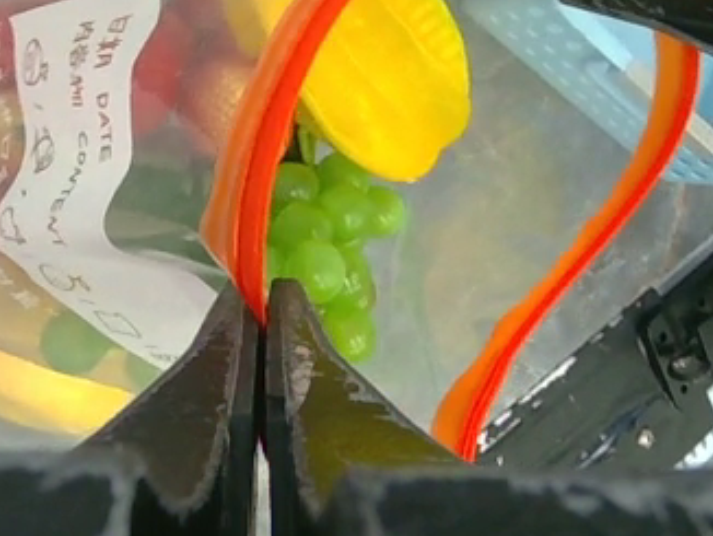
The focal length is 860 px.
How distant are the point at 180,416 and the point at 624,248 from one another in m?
0.50

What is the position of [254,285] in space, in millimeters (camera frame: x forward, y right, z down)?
(135, -16, 3)

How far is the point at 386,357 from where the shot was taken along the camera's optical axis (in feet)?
1.53

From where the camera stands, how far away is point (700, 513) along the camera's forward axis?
35mm

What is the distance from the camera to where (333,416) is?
0.09 metres

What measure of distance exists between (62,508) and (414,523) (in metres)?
0.01

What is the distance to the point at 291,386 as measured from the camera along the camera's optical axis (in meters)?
0.10

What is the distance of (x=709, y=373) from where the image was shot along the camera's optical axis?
1.899 feet

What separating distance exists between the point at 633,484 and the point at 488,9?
0.44 meters

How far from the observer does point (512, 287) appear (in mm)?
505

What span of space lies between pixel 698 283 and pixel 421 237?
0.21 metres

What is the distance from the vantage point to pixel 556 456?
1.750 feet

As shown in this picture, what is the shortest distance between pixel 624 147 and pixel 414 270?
171 millimetres

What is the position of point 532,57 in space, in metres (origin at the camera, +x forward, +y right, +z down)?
(0.477, 0.097, -0.117)

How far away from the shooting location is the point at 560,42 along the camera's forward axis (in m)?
0.44

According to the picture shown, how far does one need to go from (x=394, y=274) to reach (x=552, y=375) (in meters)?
0.13

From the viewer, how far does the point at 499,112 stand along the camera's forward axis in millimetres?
488

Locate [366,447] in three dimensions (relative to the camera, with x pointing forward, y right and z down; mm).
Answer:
(81, 1, 16)
